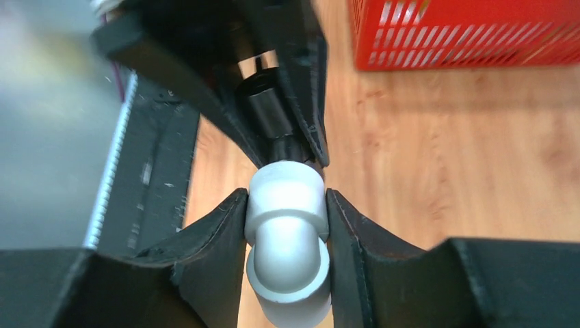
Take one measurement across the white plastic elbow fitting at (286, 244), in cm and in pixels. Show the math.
Physical size ≈ 3.0 cm
Edge pixels: (251, 245), (324, 243)
Size in pixels = √((324 - 251)² + (245 - 243)²) = 73 px
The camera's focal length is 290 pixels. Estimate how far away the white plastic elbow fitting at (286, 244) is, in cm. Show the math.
Depth = focal length × physical size / size in pixels = 290 × 3.0 / 73 = 11.9 cm
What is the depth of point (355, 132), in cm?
45.9
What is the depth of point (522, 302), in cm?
3.0
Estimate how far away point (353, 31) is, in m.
0.500
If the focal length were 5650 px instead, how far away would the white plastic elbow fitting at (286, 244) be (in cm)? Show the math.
Depth = focal length × physical size / size in pixels = 5650 × 3.0 / 73 = 232.2 cm
